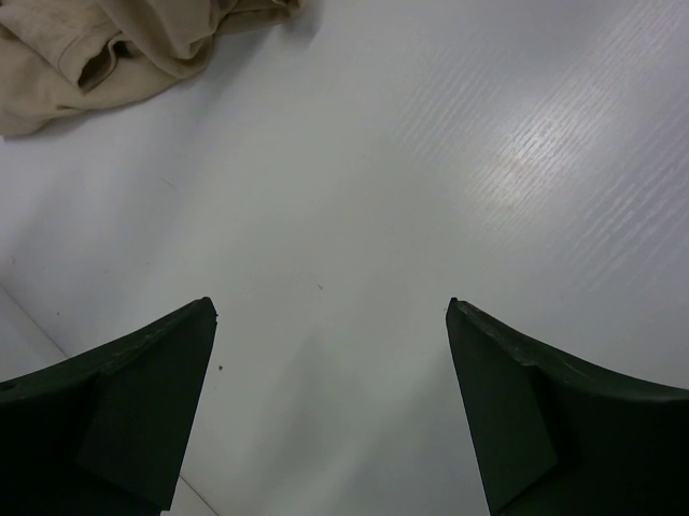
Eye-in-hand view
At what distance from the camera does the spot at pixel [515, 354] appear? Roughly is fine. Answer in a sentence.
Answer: Relative to the camera, the spot at pixel [515, 354] sits at a depth of 4 in.
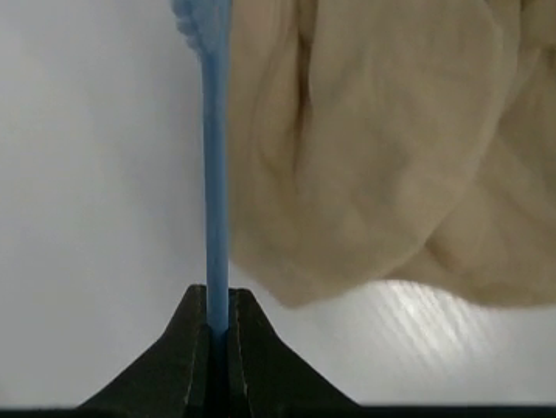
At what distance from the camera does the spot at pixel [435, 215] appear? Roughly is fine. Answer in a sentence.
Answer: Relative to the camera, the spot at pixel [435, 215] sits at a depth of 10 in.
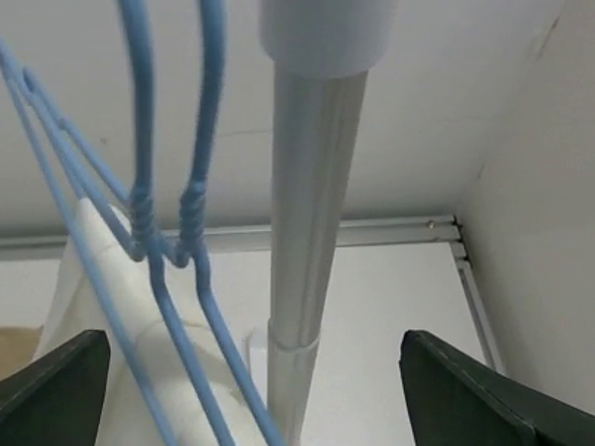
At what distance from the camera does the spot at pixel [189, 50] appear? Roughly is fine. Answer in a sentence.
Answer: Relative to the camera, the spot at pixel [189, 50] sits at a depth of 23 in.
